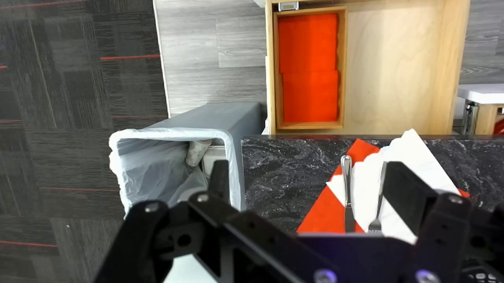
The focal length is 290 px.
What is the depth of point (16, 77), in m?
1.646
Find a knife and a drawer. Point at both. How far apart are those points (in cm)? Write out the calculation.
Knife: at (345, 158), depth ≈ 57.9 cm
Drawer: at (391, 95), depth ≈ 67.6 cm
Offset in the image plane ≈ 19.8 cm
Depth offset = 67.6 - 57.9 = 9.7 cm
Distance = √(offset in the image plane² + depth offset²) = √(19.8² + 9.7²) = 22.0 cm
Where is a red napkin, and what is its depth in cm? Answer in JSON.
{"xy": [324, 218], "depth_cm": 62.7}
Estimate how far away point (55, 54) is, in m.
1.563
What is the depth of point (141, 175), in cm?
95.1
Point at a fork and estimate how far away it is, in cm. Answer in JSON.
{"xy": [375, 225], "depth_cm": 60.7}
